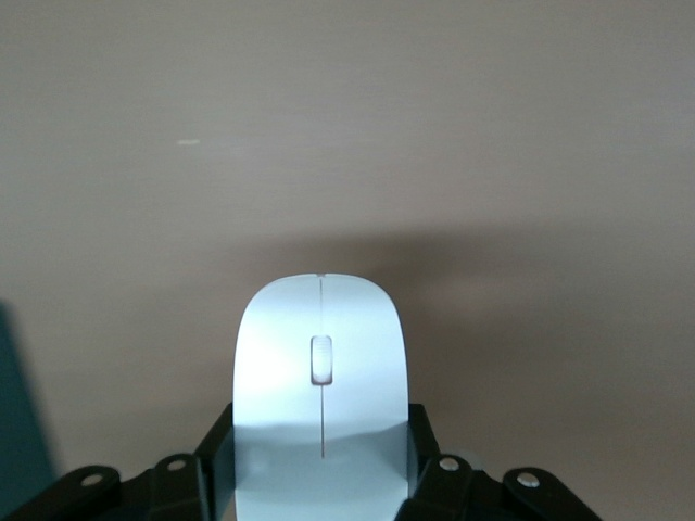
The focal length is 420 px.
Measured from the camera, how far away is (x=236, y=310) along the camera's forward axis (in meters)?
0.246

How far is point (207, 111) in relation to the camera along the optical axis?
0.731ft

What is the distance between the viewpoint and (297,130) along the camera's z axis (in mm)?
225

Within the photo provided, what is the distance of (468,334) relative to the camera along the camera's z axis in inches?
9.81

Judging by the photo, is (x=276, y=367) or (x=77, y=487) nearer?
(x=77, y=487)

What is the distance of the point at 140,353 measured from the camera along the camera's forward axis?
9.93 inches

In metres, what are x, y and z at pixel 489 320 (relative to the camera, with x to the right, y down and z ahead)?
(0.081, 0.033, 0.247)

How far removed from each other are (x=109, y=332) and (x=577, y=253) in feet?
0.910

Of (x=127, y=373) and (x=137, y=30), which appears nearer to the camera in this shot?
(x=137, y=30)

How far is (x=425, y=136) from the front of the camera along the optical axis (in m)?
0.225

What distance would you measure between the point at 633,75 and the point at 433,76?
0.105 m

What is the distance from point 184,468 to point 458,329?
175 millimetres

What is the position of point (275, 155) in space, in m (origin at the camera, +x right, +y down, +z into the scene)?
(-0.041, -0.059, 0.228)

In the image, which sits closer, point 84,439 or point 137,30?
point 137,30

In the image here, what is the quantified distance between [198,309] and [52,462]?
0.475 ft

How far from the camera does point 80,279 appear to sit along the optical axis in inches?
9.55

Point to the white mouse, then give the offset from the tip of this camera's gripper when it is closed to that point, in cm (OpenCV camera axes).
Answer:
[321,368], offset (0.1, -2.9, -2.8)

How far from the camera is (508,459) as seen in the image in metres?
0.266
